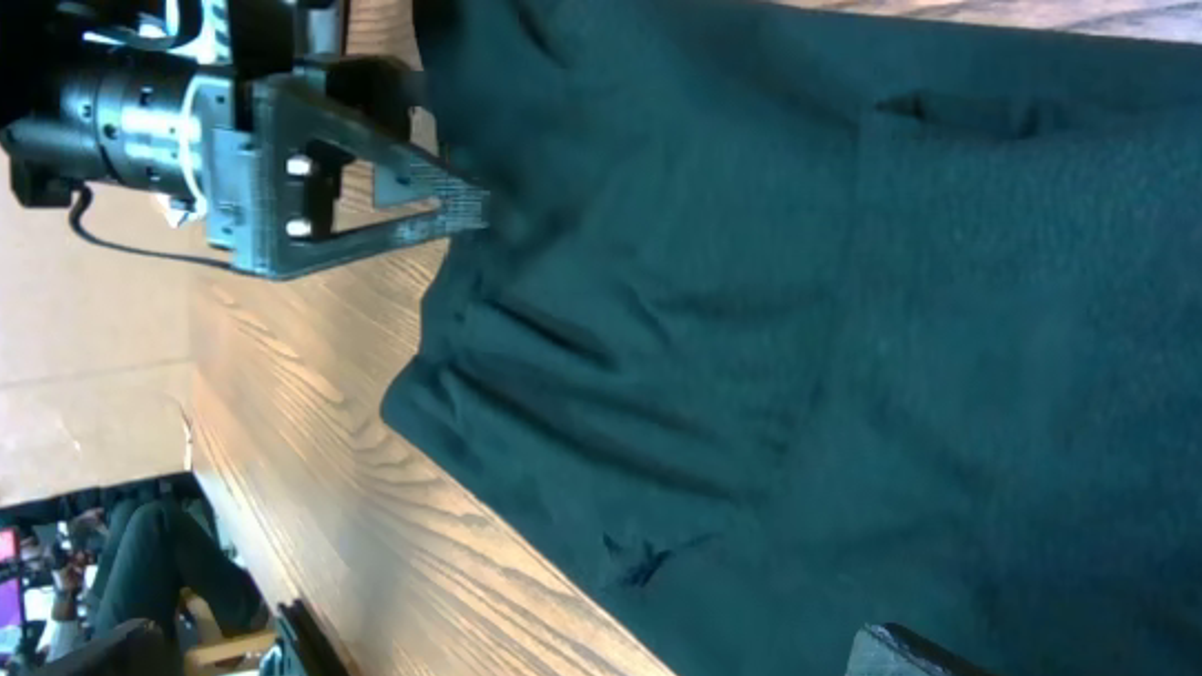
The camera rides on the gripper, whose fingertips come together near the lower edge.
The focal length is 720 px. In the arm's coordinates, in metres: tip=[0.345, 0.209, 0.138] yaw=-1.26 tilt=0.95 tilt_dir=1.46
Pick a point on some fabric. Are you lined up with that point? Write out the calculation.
Fabric: pixel (815, 375)
Spot straight below the gripper: (936, 512)
Error right in the image: about -0.036 m
Error up in the image: about 0.032 m
Image right, in the arm's axes = (cos(yaw), sin(yaw)) = (cos(-1.26), sin(-1.26)) = (0.306, -0.952)
Image up, in the arm's axes = (-sin(yaw), cos(yaw)) = (0.952, 0.306)
Move = error right * image right + error up * image up = -0.036 * (0.306, -0.952) + 0.032 * (0.952, 0.306) = (0.019, 0.044) m
Target = tip + move = (0.345, 0.209) + (0.019, 0.044) = (0.364, 0.253) m
Length of the move = sqrt(0.019^2 + 0.044^2) = 0.048 m
Lined up (within 0.02 m)? 0.048 >= 0.02, so no
